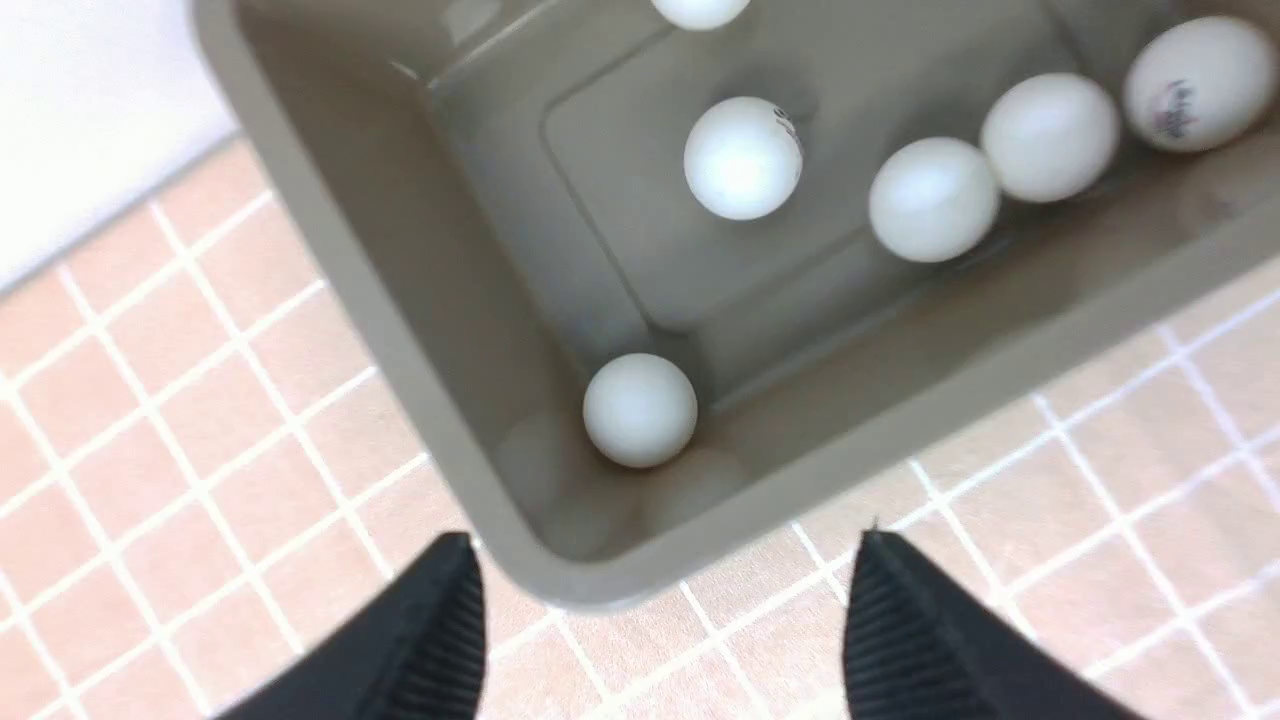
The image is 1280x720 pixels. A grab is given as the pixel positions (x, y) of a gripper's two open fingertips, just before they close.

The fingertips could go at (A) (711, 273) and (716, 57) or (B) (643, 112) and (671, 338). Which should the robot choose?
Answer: A

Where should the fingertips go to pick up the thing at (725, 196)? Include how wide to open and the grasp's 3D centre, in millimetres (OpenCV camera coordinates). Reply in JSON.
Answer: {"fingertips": [[661, 184], [832, 147]], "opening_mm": 60, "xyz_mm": [35, -72, 314]}

